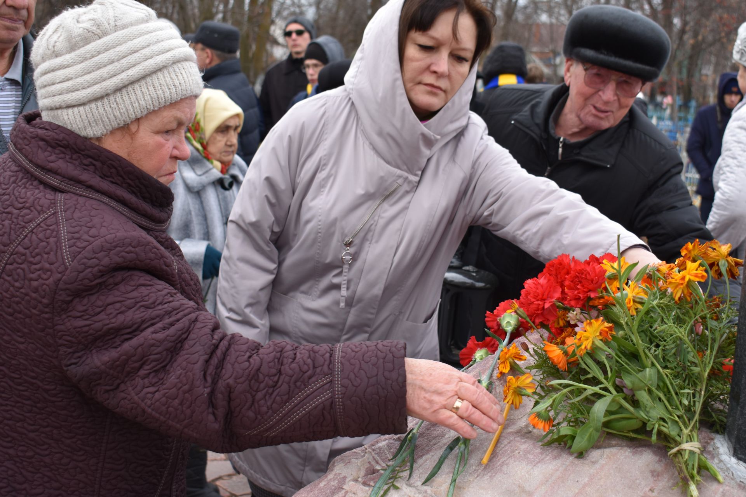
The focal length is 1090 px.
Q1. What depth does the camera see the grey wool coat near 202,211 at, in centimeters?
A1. 316 cm

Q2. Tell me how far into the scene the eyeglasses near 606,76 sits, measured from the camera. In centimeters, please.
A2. 285 cm

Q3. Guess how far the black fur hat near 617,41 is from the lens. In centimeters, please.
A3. 279 cm

